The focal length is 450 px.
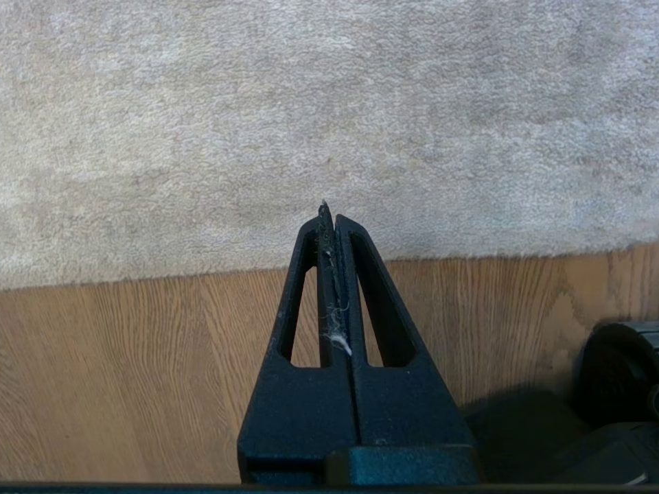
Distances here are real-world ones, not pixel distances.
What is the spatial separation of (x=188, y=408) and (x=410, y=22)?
506 millimetres

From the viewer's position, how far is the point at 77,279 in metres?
0.479

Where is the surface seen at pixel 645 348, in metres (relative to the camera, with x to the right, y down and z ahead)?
(0.301, 0.097, 0.446)

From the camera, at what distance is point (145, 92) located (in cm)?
40.2

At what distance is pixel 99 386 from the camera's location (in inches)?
21.57

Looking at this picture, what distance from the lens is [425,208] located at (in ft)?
1.489

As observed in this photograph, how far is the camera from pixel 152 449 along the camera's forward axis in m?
0.591

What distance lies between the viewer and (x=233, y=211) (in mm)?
450

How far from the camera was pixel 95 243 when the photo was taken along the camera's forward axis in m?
0.461

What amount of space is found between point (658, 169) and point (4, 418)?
0.817m

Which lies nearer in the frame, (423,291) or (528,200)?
(528,200)

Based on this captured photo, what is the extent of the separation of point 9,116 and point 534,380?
0.645m

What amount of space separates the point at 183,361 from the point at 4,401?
26.1 centimetres

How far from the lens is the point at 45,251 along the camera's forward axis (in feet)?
1.520

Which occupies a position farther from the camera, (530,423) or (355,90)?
(530,423)

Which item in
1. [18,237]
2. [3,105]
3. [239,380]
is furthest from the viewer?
[239,380]

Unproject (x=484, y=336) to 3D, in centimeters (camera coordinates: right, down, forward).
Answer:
(17.9, 10.5, 53.2)

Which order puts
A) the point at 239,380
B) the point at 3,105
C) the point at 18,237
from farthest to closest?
the point at 239,380 → the point at 18,237 → the point at 3,105

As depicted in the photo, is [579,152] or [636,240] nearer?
[579,152]

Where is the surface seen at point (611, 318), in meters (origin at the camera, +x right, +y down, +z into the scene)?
(0.320, 0.081, 0.530)

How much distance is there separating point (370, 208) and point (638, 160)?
0.814 feet

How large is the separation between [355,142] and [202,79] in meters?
0.151

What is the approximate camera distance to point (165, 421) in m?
0.572
